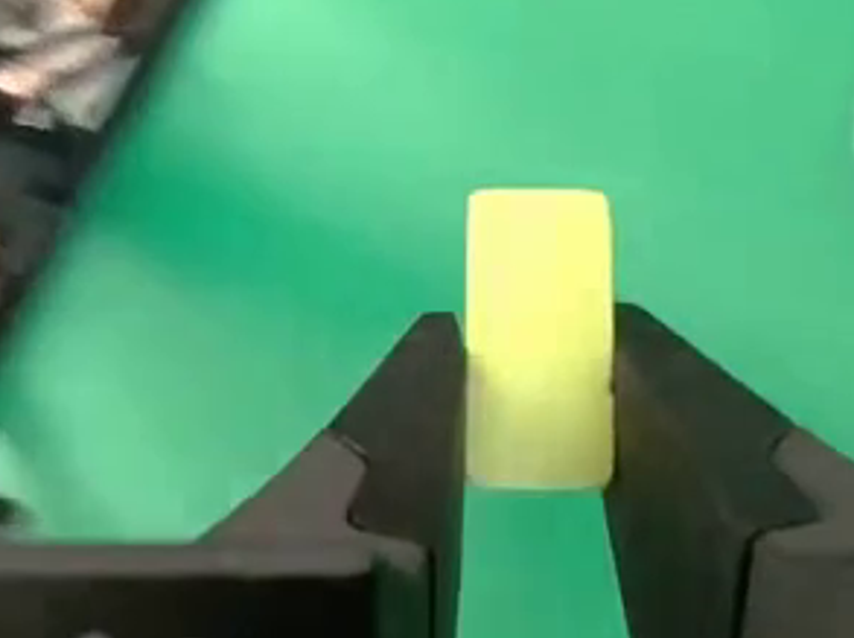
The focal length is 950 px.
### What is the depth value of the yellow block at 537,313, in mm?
97 millimeters

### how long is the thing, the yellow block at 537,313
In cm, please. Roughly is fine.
3 centimeters

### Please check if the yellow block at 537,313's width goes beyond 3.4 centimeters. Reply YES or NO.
NO

